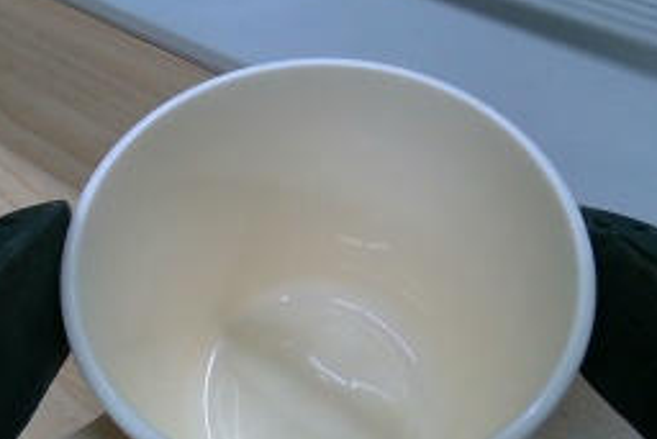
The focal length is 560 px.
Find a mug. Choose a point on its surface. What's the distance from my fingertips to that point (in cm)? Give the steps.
Where the fingertips would meet: at (312, 255), depth ≈ 11.2 cm
Mug: at (329, 224), depth ≈ 13.9 cm
Ahead = object depth − fingertip depth = 13.9 − 11.2 = 2.7 cm
Right of the fingertips ≈ 0.7 cm
Down from the fingertips ≈ -0.6 cm
Distance = √(ahead² + right² + down²) = √(2.7² + 0.7² + (-0.6)²) = 2.9 cm
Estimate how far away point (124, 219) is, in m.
0.100
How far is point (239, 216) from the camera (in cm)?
13.2
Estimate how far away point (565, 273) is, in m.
0.085
